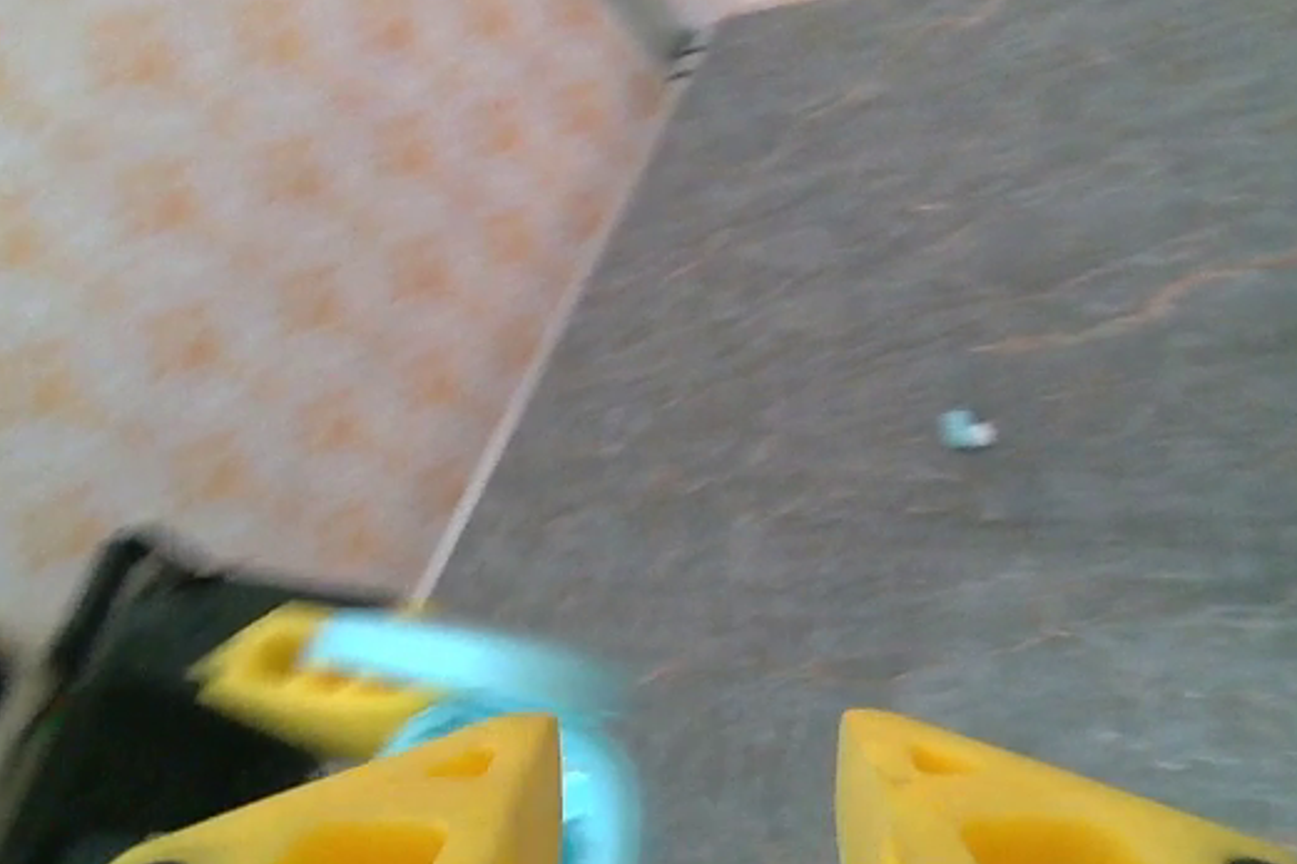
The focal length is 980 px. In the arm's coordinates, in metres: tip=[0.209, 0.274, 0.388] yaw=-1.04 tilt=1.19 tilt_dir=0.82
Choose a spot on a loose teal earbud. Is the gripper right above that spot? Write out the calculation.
Loose teal earbud: pixel (967, 429)
Spot straight below the gripper: below the image
Offset right in the image ~ -0.073 m
Offset up in the image ~ 0.267 m
Image right, in the arm's axes = (cos(yaw), sin(yaw)) = (cos(-1.04), sin(-1.04)) = (0.506, -0.862)
Image up, in the arm's axes = (-sin(yaw), cos(yaw)) = (0.862, 0.506)
Move = offset right * image right + offset up * image up = -0.073 * (0.506, -0.862) + 0.267 * (0.862, 0.506) = (0.193, 0.198) m
Goal = tip + move = (0.209, 0.274) + (0.193, 0.198) = (0.402, 0.472) m
Distance to move = sqrt(0.193**2 + 0.198**2) = 0.277 m
Lined up (within 0.02 m)? 0.277 >= 0.02, so no
